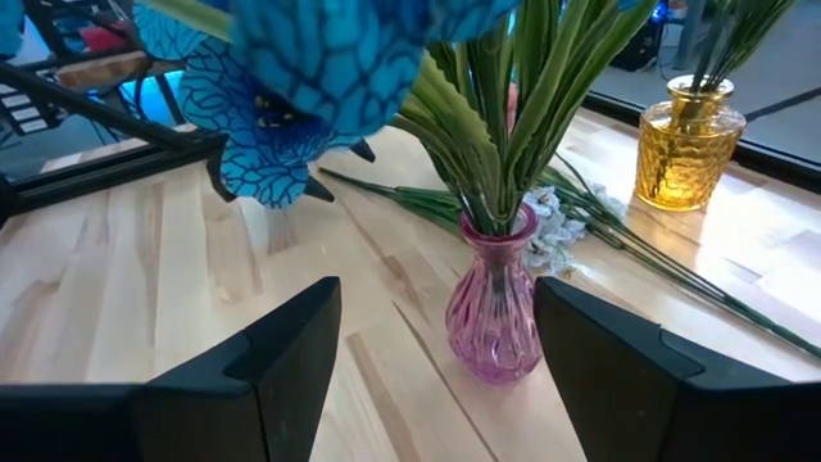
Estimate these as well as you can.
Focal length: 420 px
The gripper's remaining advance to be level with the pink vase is 9 cm.
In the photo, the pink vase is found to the right of the gripper.
